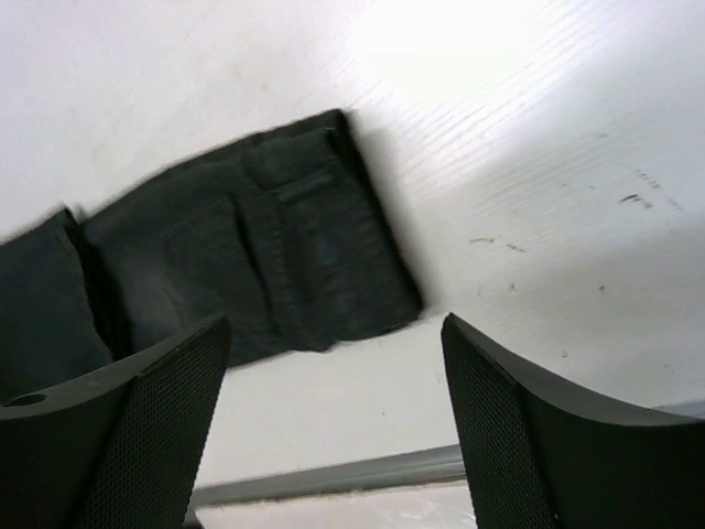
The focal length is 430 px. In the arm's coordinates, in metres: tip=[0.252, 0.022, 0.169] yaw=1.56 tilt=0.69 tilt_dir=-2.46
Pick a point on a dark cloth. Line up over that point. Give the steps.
Dark cloth: at (262, 230)
Spot straight below the gripper: (452, 220)
Error right in the picture ≈ -0.135 m
Error up in the picture ≈ -0.019 m
Picture right, in the arm's axes = (cos(yaw), sin(yaw)) = (cos(1.56), sin(1.56)) = (0.011, 1.000)
Picture up, in the arm's axes = (-sin(yaw), cos(yaw)) = (-1.000, 0.011)
Move = error right · picture right + error up · picture up = -0.135 · (0.011, 1.000) + (-0.019) · (-1.000, 0.011) = (0.018, -0.135) m
Goal = tip + move = (0.252, 0.022) + (0.018, -0.135) = (0.270, -0.113) m
Distance to move = √(0.018² + (-0.135)²) = 0.136 m
Already lined up (within 0.02 m)? 0.136 ≥ 0.02, so no
